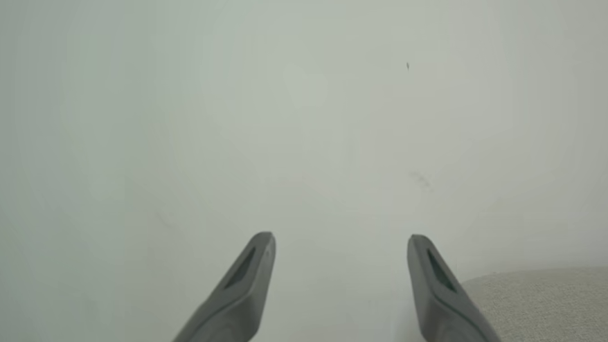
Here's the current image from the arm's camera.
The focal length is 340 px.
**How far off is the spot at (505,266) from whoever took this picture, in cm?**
51.8 cm.

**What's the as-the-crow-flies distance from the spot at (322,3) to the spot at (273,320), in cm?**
Straight line: 53.0 cm.

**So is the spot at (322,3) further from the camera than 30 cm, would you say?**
yes

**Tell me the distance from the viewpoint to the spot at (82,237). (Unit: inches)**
25.3 in.

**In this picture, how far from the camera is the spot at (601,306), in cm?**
It's roughly 28.4 cm from the lens.

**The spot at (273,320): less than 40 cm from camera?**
no

